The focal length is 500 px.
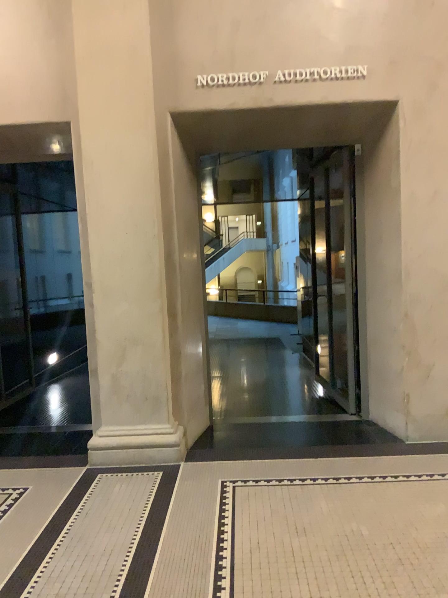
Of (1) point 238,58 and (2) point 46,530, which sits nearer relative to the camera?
(2) point 46,530

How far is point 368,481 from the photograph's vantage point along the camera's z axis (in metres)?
3.30

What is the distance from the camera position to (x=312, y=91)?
12.5 feet

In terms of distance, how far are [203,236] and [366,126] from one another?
5.49 ft

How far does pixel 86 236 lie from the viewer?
3807 mm

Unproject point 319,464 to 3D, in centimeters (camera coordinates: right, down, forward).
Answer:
(69, 123, 353)

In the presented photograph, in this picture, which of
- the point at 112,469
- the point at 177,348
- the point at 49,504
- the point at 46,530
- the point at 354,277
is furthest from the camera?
the point at 354,277

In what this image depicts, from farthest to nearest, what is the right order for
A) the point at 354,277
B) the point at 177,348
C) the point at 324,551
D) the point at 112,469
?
the point at 354,277
the point at 177,348
the point at 112,469
the point at 324,551

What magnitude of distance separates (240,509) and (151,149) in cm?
259

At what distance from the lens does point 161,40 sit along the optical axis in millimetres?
3822

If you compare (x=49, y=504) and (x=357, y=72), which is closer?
(x=49, y=504)

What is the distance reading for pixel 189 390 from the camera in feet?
13.9

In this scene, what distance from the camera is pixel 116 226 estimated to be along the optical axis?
377 cm

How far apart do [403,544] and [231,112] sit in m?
3.11

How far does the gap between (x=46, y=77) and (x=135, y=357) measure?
7.57 ft

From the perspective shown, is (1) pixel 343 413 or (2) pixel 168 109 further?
(1) pixel 343 413

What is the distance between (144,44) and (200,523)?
3.32 metres

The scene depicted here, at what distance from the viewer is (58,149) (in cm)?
427

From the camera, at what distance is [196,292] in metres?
4.44

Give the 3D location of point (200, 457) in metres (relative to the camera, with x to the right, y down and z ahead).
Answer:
(-0.17, 1.27, 3.80)

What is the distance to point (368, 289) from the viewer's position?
14.7 ft

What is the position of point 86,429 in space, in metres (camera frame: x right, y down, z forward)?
(-1.23, 1.23, 4.45)

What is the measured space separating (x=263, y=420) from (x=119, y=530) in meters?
2.11
